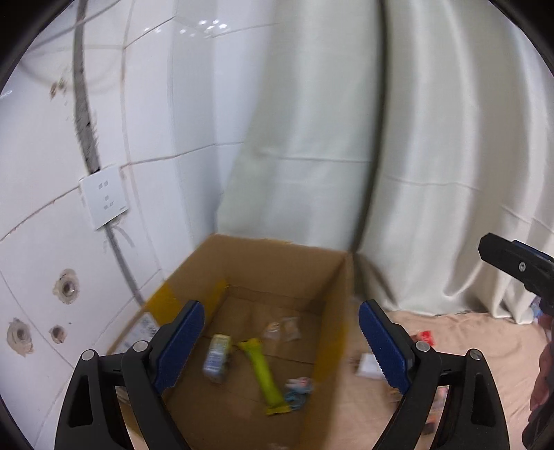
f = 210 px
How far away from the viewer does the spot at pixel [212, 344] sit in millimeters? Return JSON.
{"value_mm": 310}
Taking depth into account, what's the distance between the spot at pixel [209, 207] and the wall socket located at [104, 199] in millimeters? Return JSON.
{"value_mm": 207}
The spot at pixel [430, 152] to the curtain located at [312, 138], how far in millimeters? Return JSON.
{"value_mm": 175}
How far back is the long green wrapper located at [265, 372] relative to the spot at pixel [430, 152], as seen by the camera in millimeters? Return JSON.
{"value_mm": 69}
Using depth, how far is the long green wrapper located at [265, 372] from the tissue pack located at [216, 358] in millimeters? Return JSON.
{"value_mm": 80}
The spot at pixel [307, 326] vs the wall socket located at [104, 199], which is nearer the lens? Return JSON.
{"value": "wall socket located at [104, 199]"}
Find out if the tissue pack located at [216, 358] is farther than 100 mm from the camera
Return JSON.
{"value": true}
